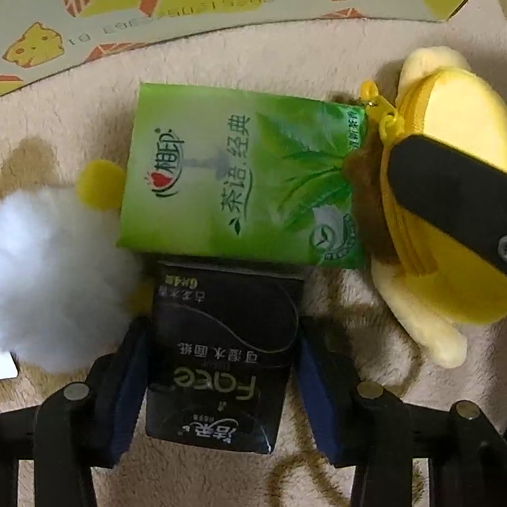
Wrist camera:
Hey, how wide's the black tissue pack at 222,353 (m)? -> 0.045 m
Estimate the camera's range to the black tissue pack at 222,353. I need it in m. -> 0.101 m
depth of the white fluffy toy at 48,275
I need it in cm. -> 8.6 cm
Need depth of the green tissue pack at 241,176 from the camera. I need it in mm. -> 95 mm
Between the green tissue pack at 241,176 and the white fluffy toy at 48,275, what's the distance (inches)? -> 2.4 in
